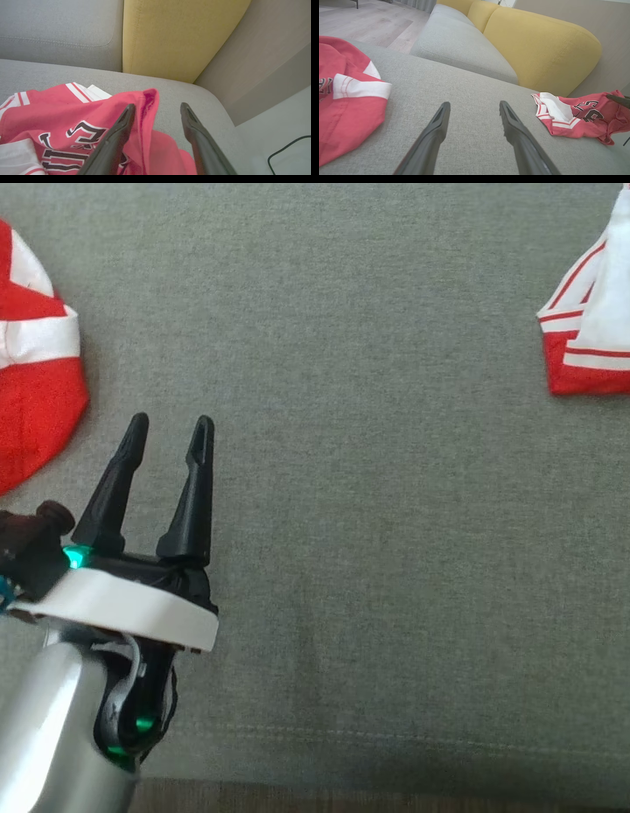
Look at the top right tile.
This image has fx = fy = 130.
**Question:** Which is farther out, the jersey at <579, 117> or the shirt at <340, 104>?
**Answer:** The jersey.

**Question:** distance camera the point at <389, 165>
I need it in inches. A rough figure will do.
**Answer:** 5 inches.

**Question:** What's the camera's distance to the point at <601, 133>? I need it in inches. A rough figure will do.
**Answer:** 13 inches.

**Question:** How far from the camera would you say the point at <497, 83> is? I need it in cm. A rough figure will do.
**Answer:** 41 centimeters.

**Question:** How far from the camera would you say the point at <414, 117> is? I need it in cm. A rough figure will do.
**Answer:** 18 centimeters.

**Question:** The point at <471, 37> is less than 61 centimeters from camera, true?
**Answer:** Nope.

